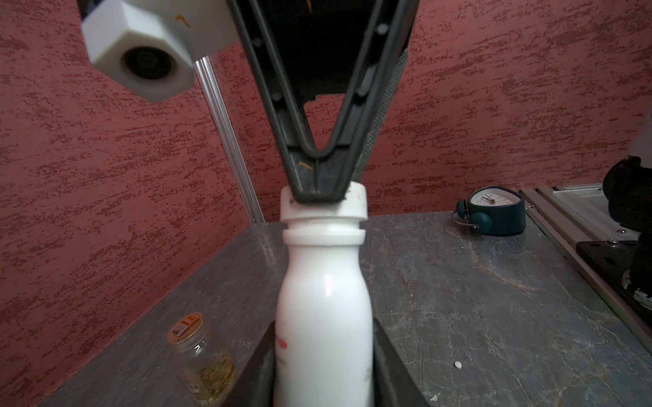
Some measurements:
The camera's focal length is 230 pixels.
[request] I need to know which is nearer the camera, the cap at (356, 207) or the surface at (457, 372).
[reply] cap at (356, 207)
[request] Compare the surface at (140, 172) with the bottle at (323, 281): which one is closer to the camera?
[reply] bottle at (323, 281)
[request] Range to the surface at (578, 265) (millimeters)?
[reply] 313
[request] What depth does the camera see the surface at (54, 368) at (millimeters)?
[reply] 362
[request] Work out how far the surface at (505, 72) is from the camera's viewpoint. (Unit: millimeters)
[reply] 455
[request] Work out how far the surface at (70, 393) is from the camera's viewpoint. (Unit: millimeters)
[reply] 329
